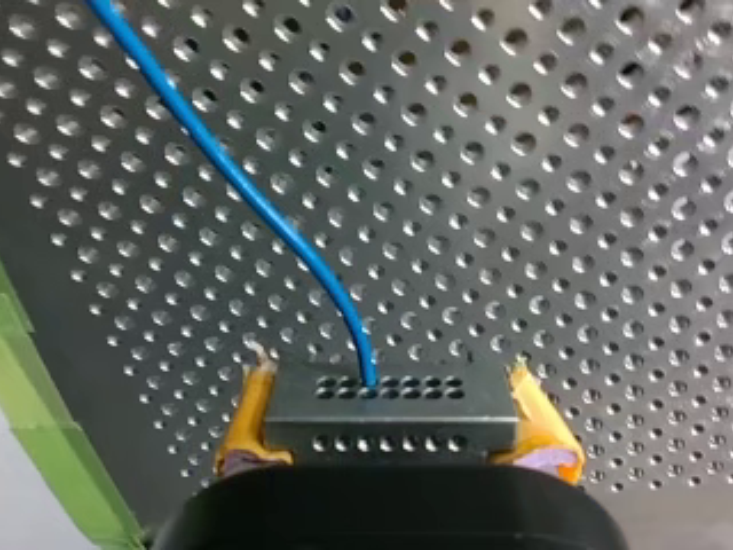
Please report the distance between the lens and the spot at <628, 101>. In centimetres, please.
26.1
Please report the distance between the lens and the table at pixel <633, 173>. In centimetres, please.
27.8
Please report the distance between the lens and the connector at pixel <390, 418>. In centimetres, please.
11.0
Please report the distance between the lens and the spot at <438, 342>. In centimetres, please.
33.3
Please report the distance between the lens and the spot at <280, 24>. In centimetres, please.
25.9
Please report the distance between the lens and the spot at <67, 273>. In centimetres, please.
33.2
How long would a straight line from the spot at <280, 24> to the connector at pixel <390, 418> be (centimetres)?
19.2
